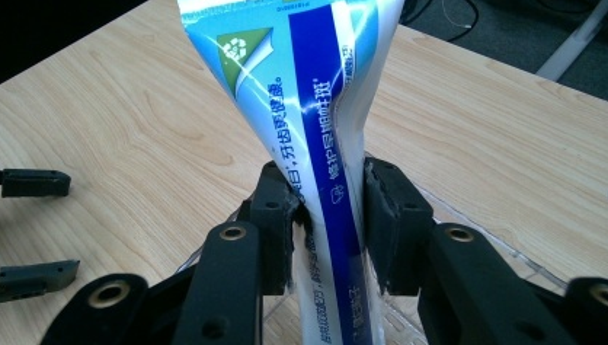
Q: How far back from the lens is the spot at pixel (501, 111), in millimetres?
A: Estimated at 264mm.
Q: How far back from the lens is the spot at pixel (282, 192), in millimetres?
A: Estimated at 83mm.
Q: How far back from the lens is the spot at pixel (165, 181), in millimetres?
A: Estimated at 256mm.
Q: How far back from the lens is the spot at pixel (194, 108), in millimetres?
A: Estimated at 298mm.
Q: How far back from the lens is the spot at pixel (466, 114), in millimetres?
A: Estimated at 266mm.
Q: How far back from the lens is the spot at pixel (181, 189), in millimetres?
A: Estimated at 250mm.
